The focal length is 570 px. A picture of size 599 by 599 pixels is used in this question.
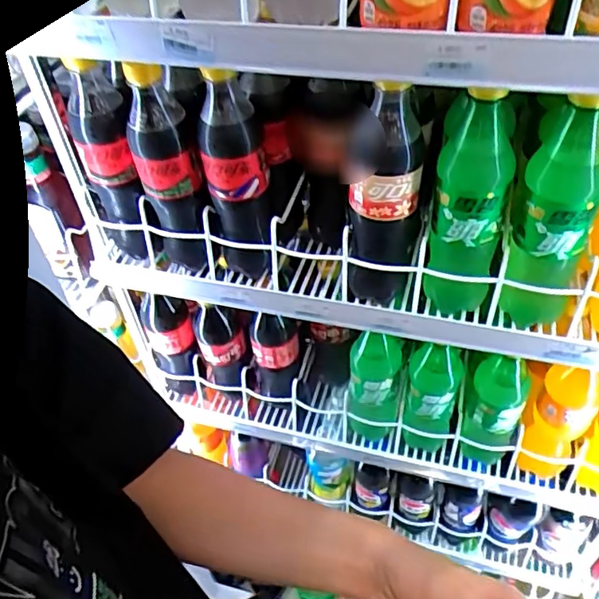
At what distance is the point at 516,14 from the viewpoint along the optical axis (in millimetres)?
356

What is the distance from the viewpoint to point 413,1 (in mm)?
372

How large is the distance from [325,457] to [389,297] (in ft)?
1.297

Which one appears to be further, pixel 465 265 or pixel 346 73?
pixel 465 265

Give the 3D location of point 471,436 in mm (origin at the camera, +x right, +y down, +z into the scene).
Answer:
(218, 174, 717)

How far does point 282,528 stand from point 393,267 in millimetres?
258

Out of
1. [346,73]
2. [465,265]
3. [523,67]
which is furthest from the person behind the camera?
[465,265]

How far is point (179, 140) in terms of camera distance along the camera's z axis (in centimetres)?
51.8

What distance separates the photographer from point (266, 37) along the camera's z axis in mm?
379

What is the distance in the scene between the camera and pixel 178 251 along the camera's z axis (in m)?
0.614

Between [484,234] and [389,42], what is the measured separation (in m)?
0.193

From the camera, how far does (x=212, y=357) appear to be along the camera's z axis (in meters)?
0.746

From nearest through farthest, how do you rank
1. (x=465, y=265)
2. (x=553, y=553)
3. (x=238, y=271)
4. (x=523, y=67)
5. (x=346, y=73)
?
(x=523, y=67)
(x=346, y=73)
(x=465, y=265)
(x=238, y=271)
(x=553, y=553)

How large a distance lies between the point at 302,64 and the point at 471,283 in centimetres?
26.4

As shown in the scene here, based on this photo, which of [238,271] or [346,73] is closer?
[346,73]

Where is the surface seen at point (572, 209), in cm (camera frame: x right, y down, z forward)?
(21.1, -6.9, 43.8)

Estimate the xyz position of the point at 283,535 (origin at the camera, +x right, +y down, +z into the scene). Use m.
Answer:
(-0.012, 0.168, 0.402)

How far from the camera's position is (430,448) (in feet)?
2.507

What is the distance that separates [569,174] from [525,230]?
0.206 ft

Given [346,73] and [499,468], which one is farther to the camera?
[499,468]

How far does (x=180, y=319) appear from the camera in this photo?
0.751 metres

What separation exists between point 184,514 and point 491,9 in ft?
1.331

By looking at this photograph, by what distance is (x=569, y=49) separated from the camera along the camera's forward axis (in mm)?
339
